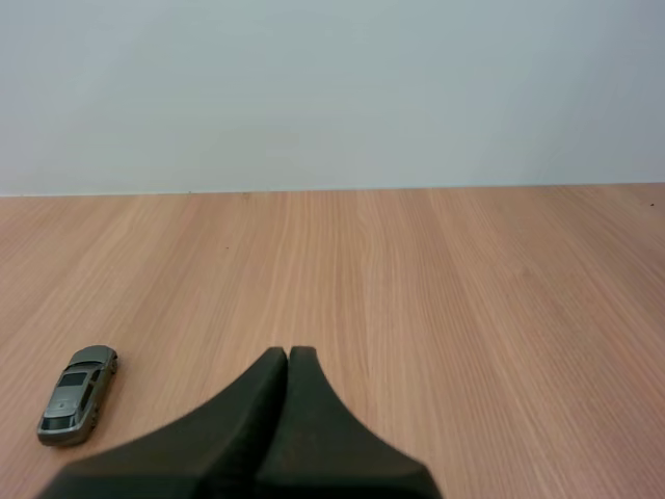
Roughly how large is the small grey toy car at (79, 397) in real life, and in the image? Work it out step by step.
Physical size ≈ 6.5 cm
Endpoints: (58, 445), (102, 345)
Size in the image = √((102 - 58)² + (445 - 345)²) = 109 px
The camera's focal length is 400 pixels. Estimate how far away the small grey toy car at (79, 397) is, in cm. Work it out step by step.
Depth = focal length × physical size / size in the image = 400 × 6.5 / 109 = 23.9 cm
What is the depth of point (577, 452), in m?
0.219
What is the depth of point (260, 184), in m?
0.485
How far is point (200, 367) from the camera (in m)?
0.273
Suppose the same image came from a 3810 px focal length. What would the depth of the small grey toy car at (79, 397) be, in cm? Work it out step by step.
Depth = focal length × physical size / size in the image = 3810 × 6.5 / 109 = 227.2 cm
